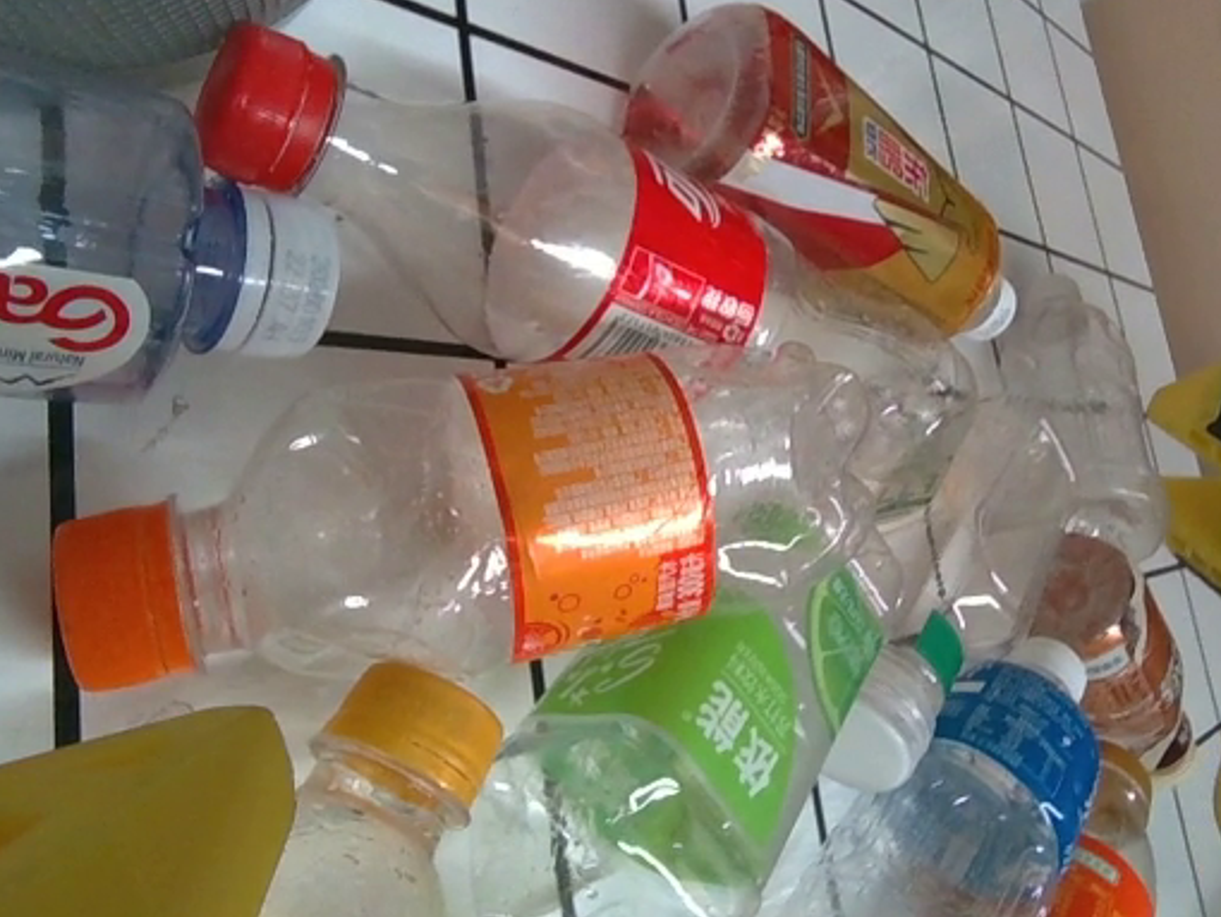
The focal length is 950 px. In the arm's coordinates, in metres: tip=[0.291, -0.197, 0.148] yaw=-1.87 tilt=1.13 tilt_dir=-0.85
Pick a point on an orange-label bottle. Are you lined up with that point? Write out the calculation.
Orange-label bottle: pixel (597, 470)
Going straight down, the gripper lands at: (211, 788)
Offset right in the image ≈ 0.030 m
Offset up in the image ≈ 0.055 m
Image right, in the arm's axes = (cos(yaw), sin(yaw)) = (cos(-1.87), sin(-1.87)) = (-0.295, -0.956)
Image up, in the arm's axes = (-sin(yaw), cos(yaw)) = (0.956, -0.295)
Move = offset right · image right + offset up · image up = 0.030 · (-0.295, -0.956) + 0.055 · (0.956, -0.295) = (0.044, -0.045) m
Target = tip + move = (0.291, -0.197) + (0.044, -0.045) = (0.335, -0.242) m
Distance to move = √(0.044² + (-0.045)²) = 0.063 m
Lined up (within 0.02 m)? 0.063 ≥ 0.02, so no
